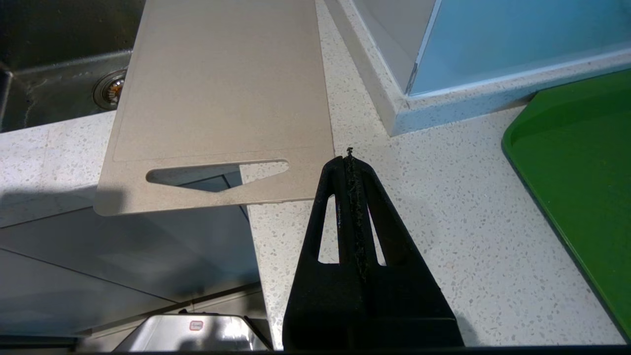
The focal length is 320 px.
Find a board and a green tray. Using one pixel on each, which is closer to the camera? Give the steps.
Board: at (221, 98), depth ≈ 37.6 cm
Green tray: at (576, 183), depth ≈ 32.7 cm
Compare the depths: 32.7 < 37.6
Closer to the camera: green tray
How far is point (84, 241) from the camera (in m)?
0.437
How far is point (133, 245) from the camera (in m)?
0.490
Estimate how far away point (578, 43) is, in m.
0.315
